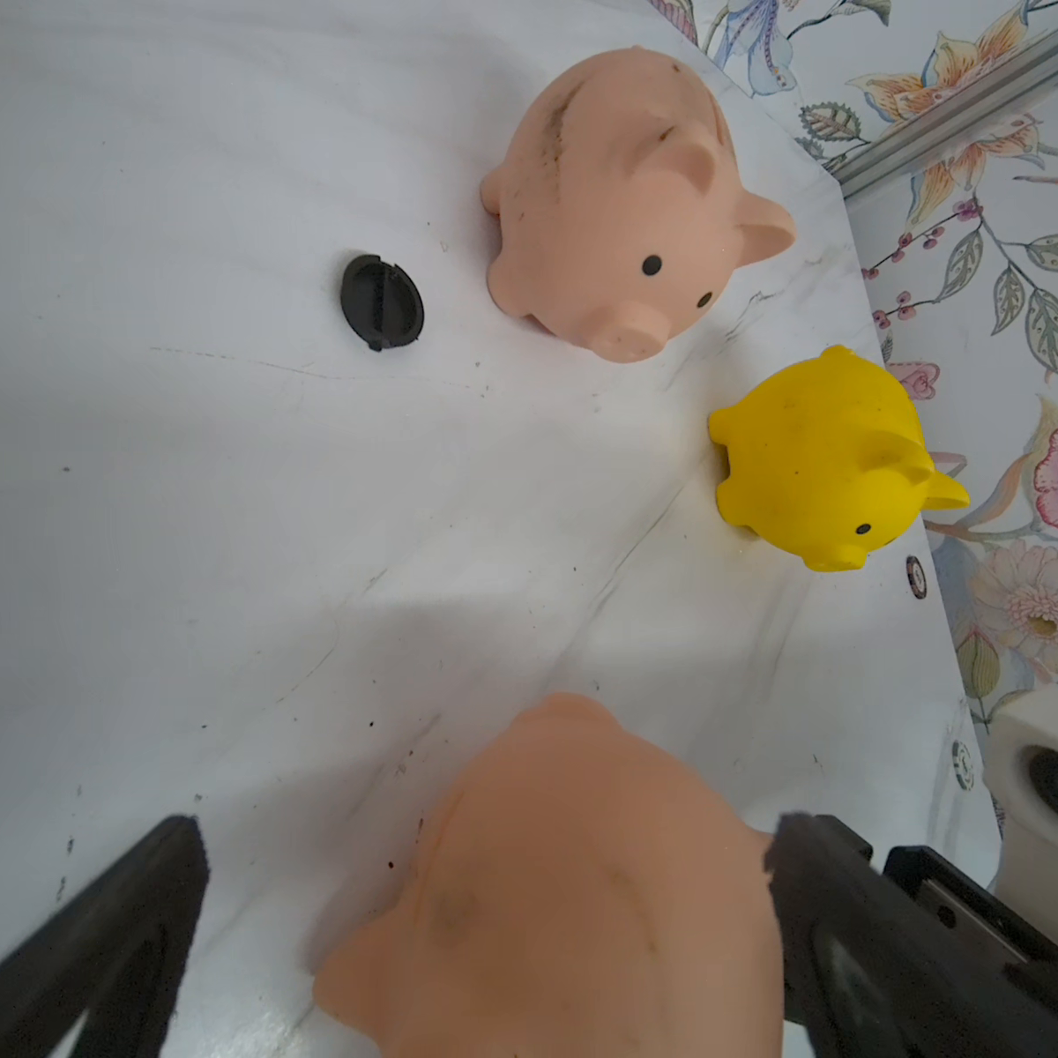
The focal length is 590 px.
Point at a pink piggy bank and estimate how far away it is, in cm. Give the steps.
Pixel: (630, 218)
Edges: (530, 107), (700, 316)
Apparent size = √((700 − 530)² + (316 − 107)²) = 269 px
Actual size ≈ 10.5 cm
Distance = focal length × actual size ÷ apparent size = 590 × 10.5 ÷ 269 = 23.0 cm
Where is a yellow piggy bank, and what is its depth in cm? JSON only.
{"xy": [830, 482], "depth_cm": 31.2}
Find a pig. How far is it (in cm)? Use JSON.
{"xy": [577, 931], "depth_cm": 12.6}
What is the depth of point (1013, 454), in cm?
63.6
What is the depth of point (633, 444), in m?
0.326
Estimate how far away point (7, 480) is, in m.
0.150
